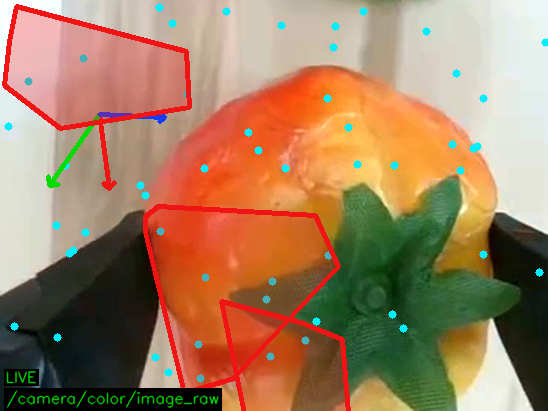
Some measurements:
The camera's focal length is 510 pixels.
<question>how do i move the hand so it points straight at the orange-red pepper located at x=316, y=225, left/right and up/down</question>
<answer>3 millimeters to the left and 15 millimeters up to line up with the orange-red pepper located at x=316, y=225.</answer>
